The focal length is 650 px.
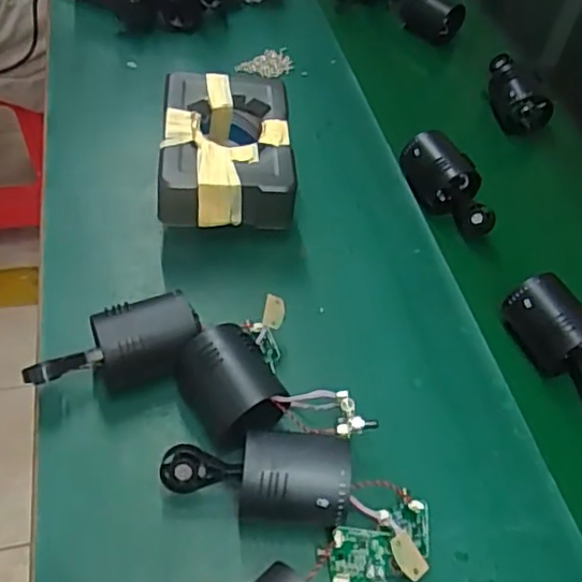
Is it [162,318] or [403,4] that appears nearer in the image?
[162,318]

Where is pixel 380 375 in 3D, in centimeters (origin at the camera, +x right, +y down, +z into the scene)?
(6.9, 6.4, 50.9)

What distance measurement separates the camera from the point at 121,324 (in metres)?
0.45

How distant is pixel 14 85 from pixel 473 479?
3.303ft

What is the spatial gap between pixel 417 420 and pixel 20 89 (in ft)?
3.16

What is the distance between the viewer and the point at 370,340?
20.84 inches

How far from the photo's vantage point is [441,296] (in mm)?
562

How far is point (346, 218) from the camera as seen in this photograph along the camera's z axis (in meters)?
0.63

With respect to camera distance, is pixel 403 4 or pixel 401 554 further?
pixel 403 4

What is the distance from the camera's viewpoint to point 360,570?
1.347 ft

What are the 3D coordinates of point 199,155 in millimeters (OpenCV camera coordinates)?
(-76, -113, 538)

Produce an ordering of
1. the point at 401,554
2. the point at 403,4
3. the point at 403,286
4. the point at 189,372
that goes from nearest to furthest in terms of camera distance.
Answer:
the point at 401,554 < the point at 189,372 < the point at 403,286 < the point at 403,4

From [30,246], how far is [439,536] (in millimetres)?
1297

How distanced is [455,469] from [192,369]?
7.73 inches

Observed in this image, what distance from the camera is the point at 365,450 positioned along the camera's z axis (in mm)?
467

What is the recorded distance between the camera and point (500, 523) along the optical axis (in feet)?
1.47

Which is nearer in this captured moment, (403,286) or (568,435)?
(403,286)

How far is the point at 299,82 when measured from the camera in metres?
0.76

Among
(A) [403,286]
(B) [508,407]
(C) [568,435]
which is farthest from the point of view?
(C) [568,435]

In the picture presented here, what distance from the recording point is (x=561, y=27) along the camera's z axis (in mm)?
1404

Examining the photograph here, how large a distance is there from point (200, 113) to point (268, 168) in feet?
0.32

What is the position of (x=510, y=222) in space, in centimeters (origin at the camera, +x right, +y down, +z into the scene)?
(35.7, -11.2, 105.1)

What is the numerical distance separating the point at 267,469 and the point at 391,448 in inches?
4.35
